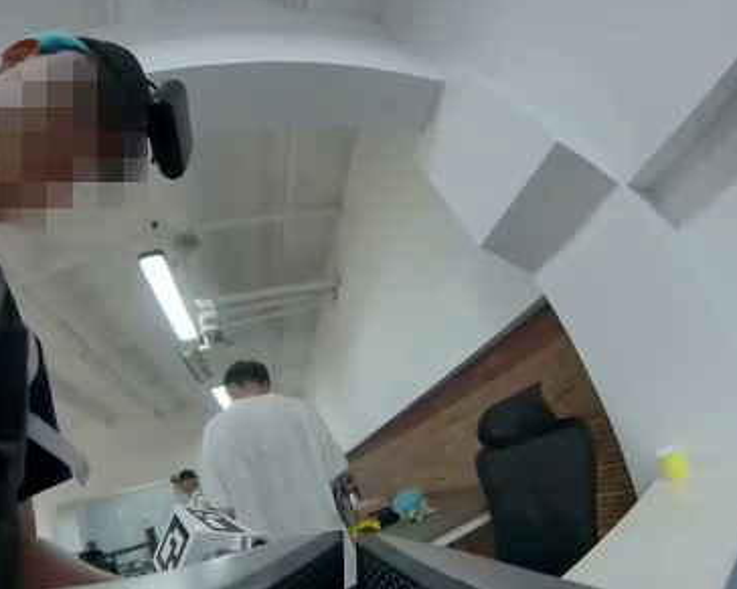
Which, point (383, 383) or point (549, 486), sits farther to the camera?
point (383, 383)

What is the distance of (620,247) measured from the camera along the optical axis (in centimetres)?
70.1

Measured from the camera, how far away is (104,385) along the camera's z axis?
323.7 cm

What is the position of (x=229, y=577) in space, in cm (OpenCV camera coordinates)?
(-3.8, 7.4, 5.4)

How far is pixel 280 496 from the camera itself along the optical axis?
0.768m

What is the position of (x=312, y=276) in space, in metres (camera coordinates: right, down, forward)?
(-0.545, -0.189, 3.054)

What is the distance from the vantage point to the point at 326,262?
2962 millimetres

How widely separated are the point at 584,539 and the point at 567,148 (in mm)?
1034

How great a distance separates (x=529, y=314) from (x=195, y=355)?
9.578 feet

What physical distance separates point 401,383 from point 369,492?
205.9 centimetres

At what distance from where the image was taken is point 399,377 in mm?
1985

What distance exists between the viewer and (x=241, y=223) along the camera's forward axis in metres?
2.325

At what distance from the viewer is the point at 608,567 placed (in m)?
0.306

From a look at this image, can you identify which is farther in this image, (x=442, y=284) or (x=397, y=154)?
(x=397, y=154)

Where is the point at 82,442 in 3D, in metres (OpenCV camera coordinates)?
(-4.760, 2.091, 3.428)

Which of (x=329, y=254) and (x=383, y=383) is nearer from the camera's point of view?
(x=383, y=383)

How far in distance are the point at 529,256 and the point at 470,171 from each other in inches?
12.70

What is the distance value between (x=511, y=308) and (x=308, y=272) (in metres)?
2.192

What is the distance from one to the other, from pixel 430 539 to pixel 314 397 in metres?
3.643

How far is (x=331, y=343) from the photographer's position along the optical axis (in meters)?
3.243

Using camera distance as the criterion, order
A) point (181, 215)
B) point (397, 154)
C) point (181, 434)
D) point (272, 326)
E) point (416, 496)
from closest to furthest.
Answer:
point (416, 496), point (397, 154), point (181, 215), point (272, 326), point (181, 434)

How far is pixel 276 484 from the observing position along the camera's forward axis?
0.783m

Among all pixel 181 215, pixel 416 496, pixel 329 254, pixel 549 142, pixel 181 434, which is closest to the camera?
pixel 549 142
